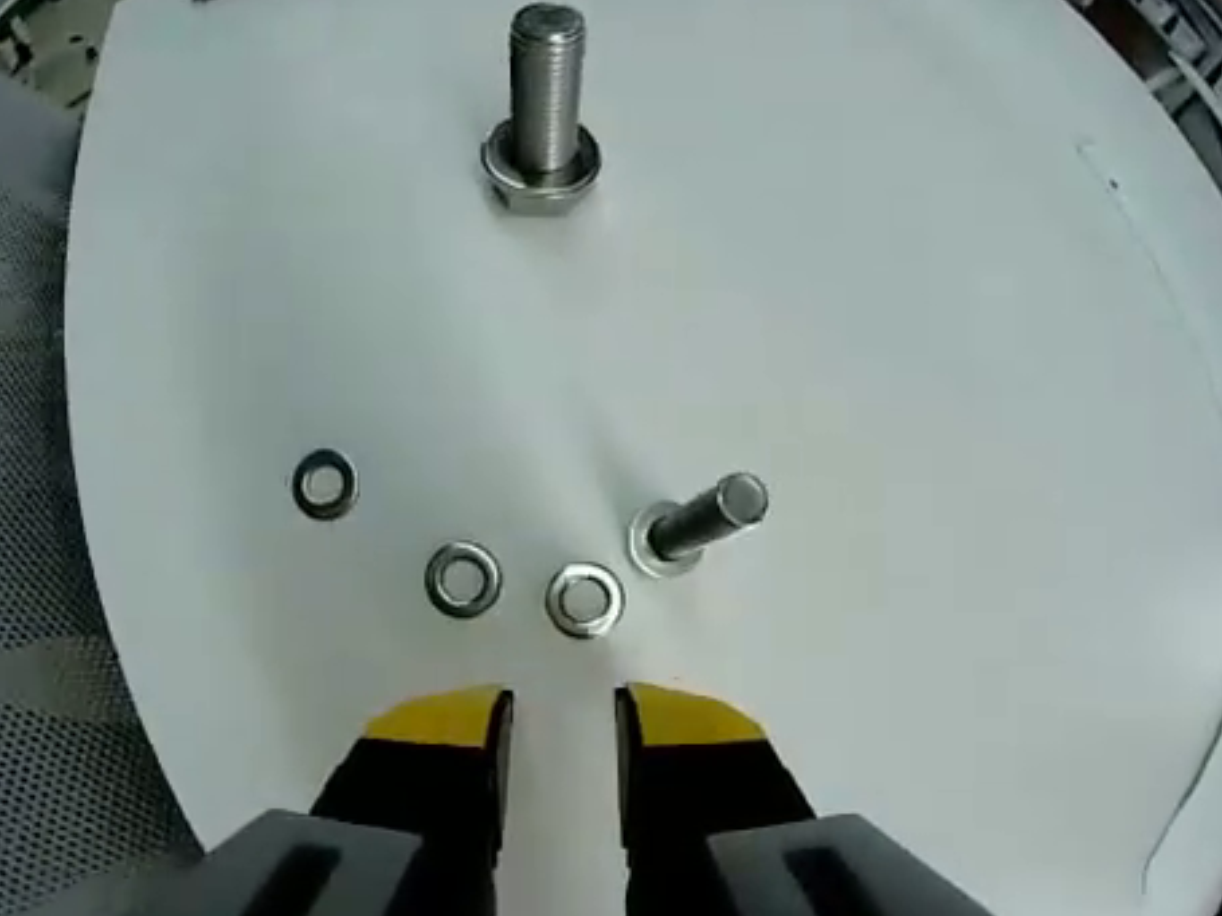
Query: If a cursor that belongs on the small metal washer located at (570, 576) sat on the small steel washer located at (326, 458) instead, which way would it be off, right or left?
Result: left
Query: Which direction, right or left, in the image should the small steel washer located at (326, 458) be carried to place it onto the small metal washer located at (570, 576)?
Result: right
